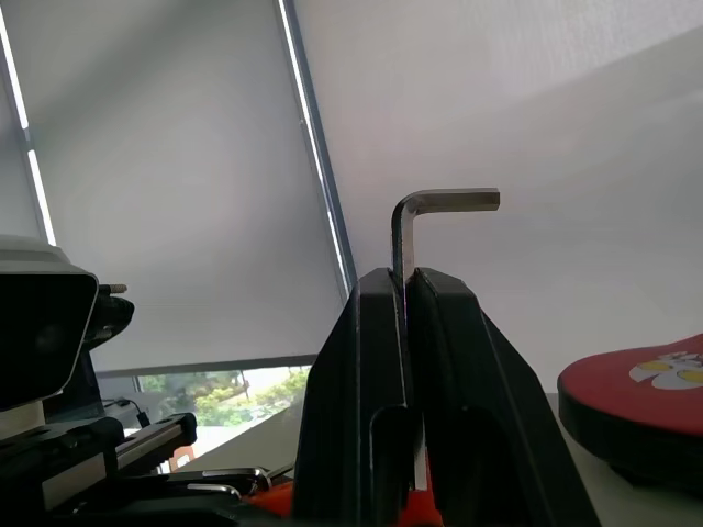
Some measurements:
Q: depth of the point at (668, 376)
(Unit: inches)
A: Roughly 14.4 in
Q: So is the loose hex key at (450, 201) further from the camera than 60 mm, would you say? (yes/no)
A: Yes
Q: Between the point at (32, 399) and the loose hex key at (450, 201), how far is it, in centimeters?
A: Roughly 13.2 cm
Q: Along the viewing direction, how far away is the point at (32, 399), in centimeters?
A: Roughly 12.6 cm
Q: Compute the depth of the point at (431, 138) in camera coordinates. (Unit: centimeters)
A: Roughly 70.7 cm
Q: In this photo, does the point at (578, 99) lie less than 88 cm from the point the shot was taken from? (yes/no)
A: Yes
